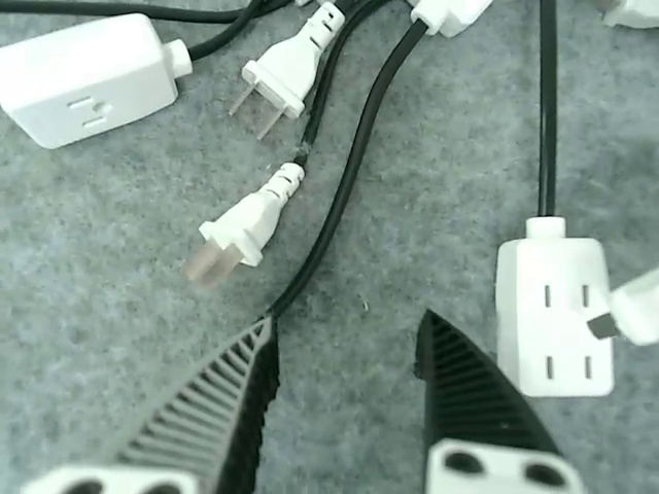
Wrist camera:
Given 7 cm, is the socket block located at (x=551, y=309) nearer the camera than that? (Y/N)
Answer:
N
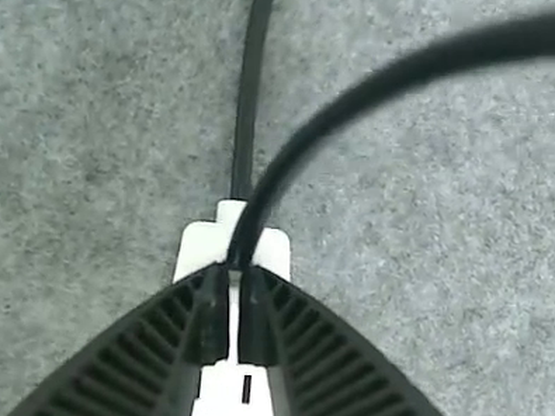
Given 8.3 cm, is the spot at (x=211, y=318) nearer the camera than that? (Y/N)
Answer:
N
